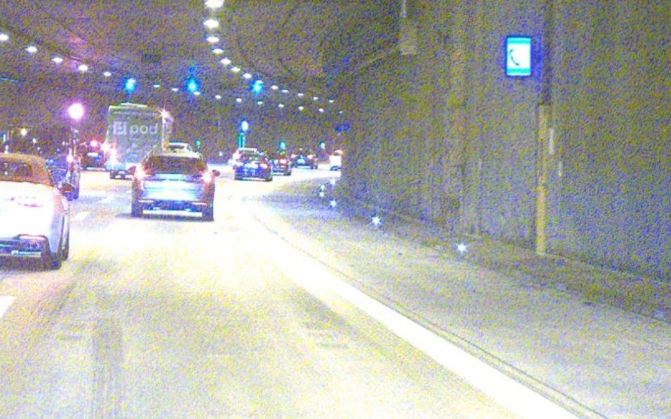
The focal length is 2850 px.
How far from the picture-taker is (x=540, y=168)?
46199 millimetres

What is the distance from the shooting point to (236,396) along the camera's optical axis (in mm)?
17238

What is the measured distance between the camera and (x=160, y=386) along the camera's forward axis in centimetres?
1809

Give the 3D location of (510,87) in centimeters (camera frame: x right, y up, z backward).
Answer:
(309, 214, -5062)

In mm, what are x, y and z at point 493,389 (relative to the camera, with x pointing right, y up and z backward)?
(1020, -1156, -18558)

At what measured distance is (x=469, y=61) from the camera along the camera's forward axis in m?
57.8

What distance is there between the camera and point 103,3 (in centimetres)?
7439

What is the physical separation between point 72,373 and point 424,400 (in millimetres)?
2613

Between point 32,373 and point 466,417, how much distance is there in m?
3.55

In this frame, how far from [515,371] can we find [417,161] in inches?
2000

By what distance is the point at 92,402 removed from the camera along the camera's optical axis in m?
16.7

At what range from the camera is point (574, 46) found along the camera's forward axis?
1660 inches

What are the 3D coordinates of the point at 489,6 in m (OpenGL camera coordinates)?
(2.90, 3.79, -53.75)

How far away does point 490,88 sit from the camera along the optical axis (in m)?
53.7

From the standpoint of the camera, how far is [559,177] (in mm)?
44009
